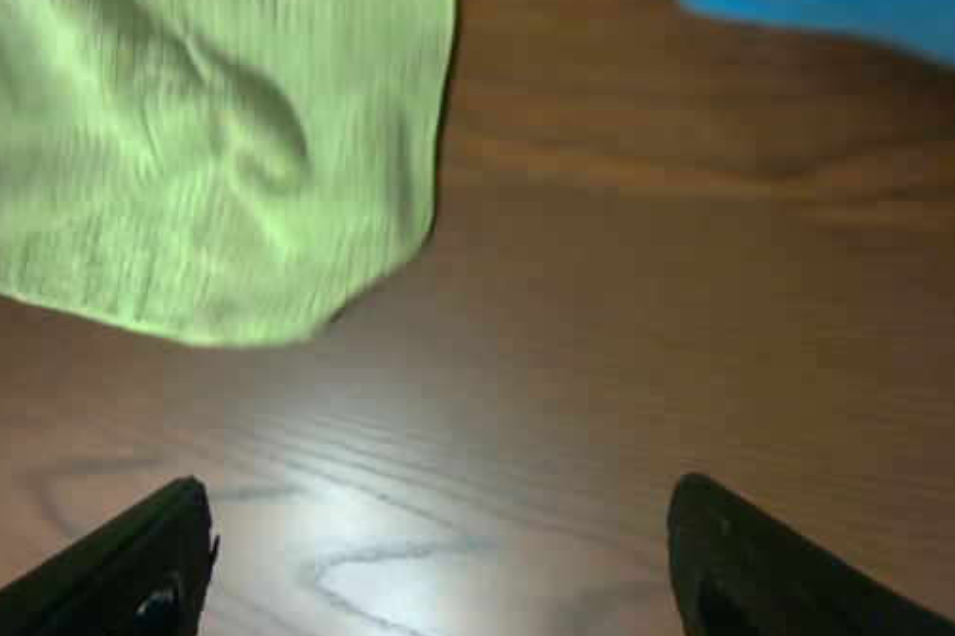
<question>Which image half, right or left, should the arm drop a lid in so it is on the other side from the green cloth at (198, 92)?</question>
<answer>Right.</answer>
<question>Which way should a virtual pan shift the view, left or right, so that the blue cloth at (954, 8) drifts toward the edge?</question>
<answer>Left.</answer>
